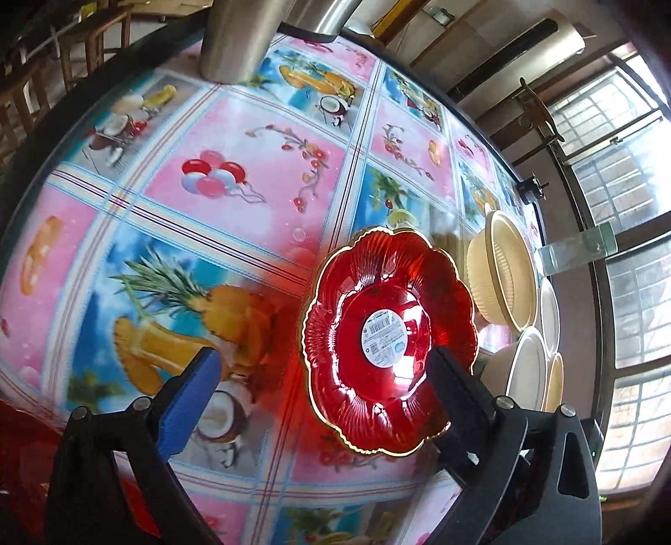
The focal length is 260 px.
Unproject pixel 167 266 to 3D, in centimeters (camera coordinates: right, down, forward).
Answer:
(-8.9, -0.5, 13.0)

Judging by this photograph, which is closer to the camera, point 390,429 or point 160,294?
point 160,294

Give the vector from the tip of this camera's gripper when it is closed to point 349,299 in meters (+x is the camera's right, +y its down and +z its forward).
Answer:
(0.019, -0.018, 0.043)

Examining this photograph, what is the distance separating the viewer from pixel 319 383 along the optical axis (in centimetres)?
14.1

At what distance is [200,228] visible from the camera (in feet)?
0.472

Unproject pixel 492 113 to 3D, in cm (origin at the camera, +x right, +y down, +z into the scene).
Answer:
(105.5, -99.4, 110.3)

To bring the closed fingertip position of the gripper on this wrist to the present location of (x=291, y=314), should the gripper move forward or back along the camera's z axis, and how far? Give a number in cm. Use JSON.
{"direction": "forward", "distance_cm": 2.7}

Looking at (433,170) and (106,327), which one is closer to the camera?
(106,327)

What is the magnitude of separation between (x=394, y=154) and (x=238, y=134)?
0.533 feet

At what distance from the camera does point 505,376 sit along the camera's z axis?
17.5 centimetres

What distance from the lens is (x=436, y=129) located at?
321mm

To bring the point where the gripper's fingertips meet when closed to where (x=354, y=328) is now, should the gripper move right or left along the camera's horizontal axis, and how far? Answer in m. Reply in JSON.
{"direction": "right", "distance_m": 0.022}

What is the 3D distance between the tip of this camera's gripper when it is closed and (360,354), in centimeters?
5.2

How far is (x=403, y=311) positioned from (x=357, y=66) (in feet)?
1.133

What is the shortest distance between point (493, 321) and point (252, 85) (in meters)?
0.338

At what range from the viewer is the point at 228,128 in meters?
0.169

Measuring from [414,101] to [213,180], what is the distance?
0.349 metres

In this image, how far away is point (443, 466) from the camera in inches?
7.10

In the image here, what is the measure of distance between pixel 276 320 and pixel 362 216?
108mm

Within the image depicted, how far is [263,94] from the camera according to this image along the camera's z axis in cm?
19.3

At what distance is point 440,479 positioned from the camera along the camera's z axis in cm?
17.6

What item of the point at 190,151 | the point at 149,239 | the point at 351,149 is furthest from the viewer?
the point at 351,149

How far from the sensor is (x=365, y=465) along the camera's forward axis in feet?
0.492

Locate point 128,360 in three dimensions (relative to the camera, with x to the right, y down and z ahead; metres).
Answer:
(-0.106, 0.047, 0.106)

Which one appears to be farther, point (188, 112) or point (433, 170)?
point (433, 170)

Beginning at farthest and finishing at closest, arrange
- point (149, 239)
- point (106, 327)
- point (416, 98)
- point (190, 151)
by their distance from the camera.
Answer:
point (416, 98) > point (190, 151) > point (149, 239) > point (106, 327)

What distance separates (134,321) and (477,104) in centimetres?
206.2
